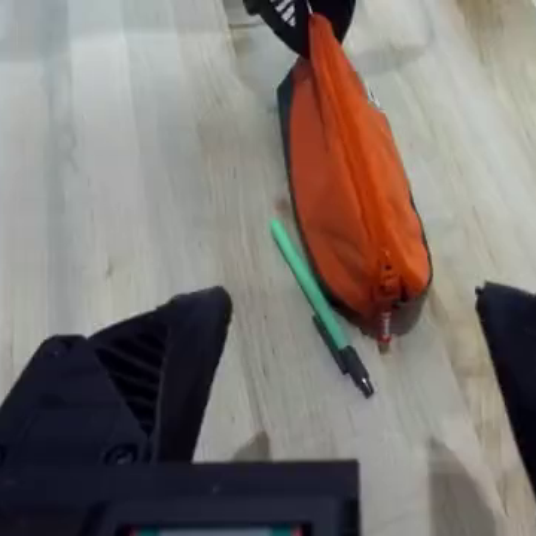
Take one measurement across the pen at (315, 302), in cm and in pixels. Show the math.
True size ~ 14.2 cm
Edge pixels: (271, 225), (368, 396)
Size in the image = sqrt((368 - 271)**2 + (396 - 225)**2) = 197 px
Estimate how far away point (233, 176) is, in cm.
42.5
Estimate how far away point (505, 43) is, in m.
0.539
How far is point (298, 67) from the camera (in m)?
0.422
